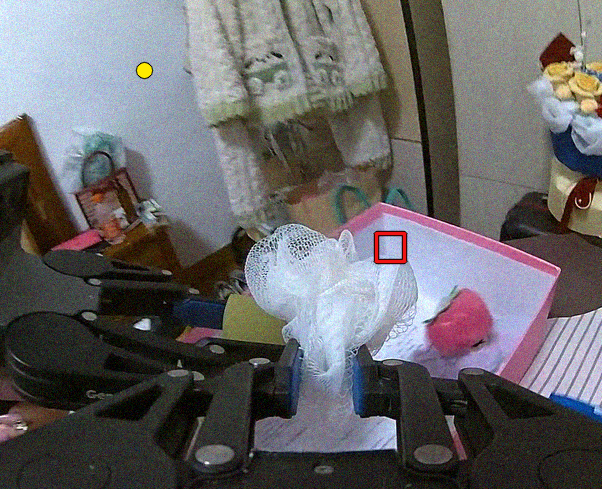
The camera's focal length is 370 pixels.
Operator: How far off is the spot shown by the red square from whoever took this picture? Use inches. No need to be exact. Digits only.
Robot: 16
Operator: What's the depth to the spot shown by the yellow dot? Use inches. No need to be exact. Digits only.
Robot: 50
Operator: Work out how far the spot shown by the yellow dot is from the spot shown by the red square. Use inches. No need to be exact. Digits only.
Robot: 52
